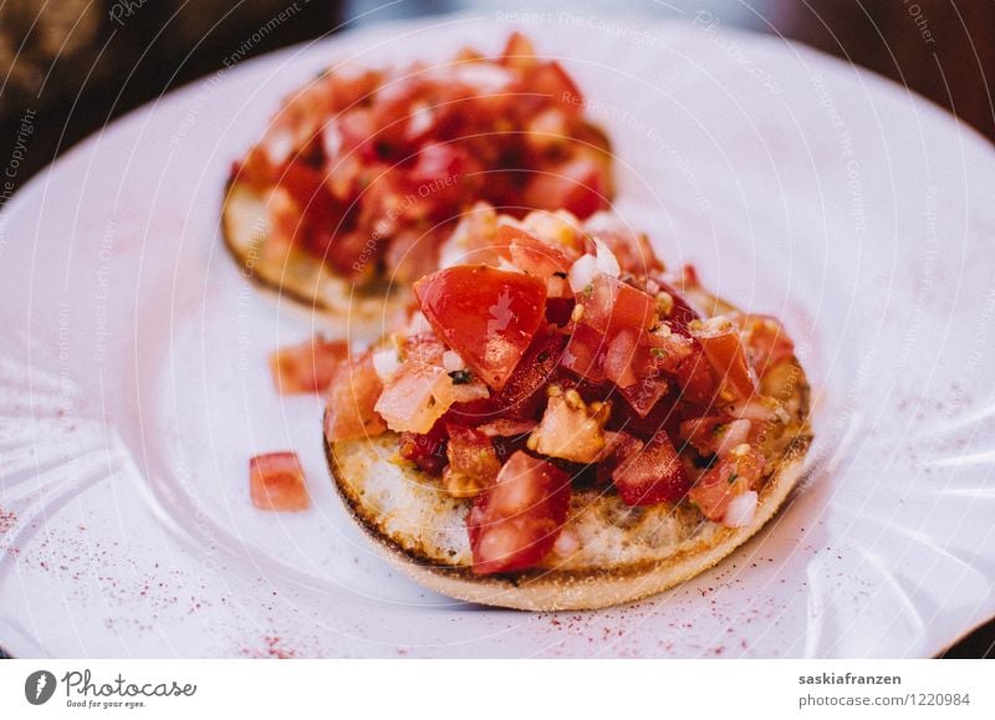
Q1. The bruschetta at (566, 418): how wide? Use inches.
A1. 3.7 in

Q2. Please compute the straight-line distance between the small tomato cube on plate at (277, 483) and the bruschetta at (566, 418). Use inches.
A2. 2.8 in

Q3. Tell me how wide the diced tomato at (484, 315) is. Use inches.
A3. 0.9 in

